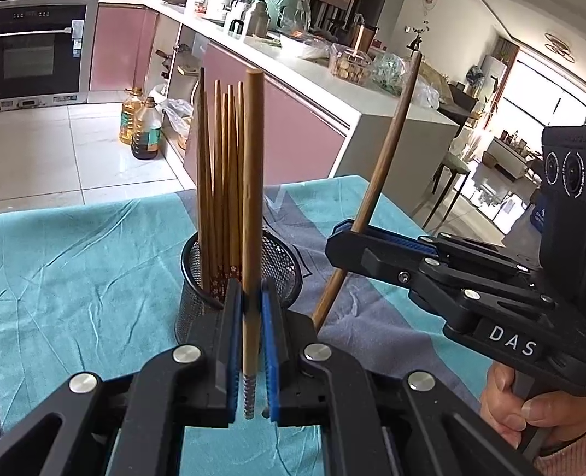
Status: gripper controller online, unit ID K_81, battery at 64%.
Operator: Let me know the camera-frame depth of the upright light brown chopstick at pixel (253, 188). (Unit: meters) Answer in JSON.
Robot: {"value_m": 0.11}
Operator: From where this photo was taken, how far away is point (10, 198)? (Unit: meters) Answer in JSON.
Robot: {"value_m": 1.07}
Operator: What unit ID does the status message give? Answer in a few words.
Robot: Unit ID K_81
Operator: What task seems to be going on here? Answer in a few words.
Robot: Putting chopsticks into a holder
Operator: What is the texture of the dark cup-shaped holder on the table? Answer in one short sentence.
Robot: It has a fine mesh texture.
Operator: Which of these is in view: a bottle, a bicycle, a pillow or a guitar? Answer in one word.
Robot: Bottle
